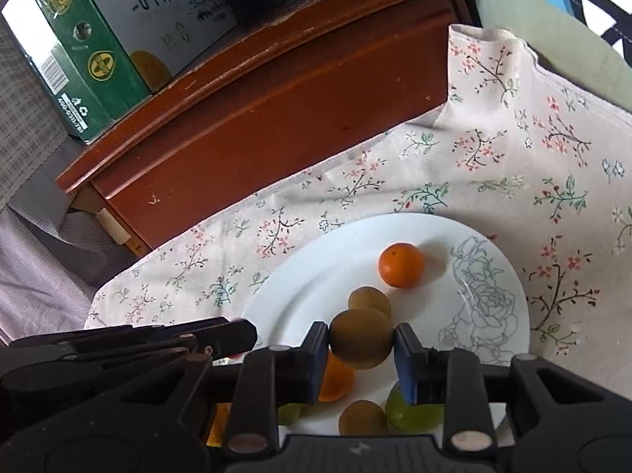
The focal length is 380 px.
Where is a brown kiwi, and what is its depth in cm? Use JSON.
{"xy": [359, 333], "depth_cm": 13.5}
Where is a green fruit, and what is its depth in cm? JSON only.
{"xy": [408, 418], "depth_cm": 16.9}
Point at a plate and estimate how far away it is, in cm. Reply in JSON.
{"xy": [467, 300], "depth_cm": 22.2}
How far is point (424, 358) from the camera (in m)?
0.101
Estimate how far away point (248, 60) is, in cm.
28.8
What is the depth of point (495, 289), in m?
0.212
